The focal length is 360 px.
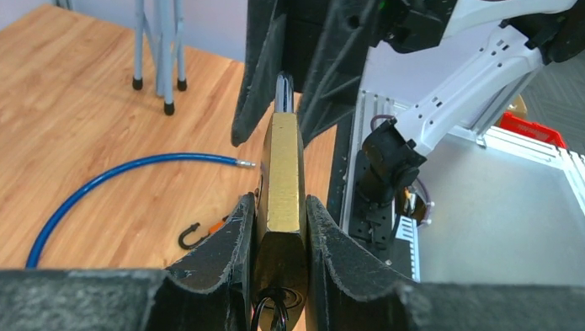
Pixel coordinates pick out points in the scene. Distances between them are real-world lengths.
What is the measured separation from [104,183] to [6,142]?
6.64 inches

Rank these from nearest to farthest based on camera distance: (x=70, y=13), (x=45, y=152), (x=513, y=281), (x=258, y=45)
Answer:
(x=258, y=45) < (x=45, y=152) < (x=513, y=281) < (x=70, y=13)

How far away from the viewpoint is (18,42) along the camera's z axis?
2.277 ft

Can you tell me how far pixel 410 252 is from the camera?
0.590 meters

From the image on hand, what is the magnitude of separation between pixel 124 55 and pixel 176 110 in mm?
199

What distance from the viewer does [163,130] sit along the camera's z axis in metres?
0.636

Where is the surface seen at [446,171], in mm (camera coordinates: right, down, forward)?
(313, 12, 746)

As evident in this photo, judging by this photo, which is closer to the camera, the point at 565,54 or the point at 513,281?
the point at 565,54

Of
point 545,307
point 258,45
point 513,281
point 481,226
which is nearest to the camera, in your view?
point 545,307

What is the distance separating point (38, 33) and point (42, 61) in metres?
0.100

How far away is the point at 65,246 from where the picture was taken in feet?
1.527

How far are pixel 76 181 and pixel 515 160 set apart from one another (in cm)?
88.1

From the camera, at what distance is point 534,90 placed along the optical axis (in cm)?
301.5

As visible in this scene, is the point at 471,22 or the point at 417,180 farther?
the point at 417,180

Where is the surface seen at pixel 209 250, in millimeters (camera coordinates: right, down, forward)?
(-20, 21, 88)

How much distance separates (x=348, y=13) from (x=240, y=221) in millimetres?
139

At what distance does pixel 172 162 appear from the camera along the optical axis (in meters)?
0.595

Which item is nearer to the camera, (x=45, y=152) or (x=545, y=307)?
(x=545, y=307)

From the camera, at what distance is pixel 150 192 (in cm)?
54.8

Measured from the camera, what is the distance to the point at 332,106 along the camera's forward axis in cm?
23.6

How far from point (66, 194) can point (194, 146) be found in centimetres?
20.7

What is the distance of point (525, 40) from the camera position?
1.469ft

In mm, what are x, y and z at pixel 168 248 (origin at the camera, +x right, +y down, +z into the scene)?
(-171, 114, 499)
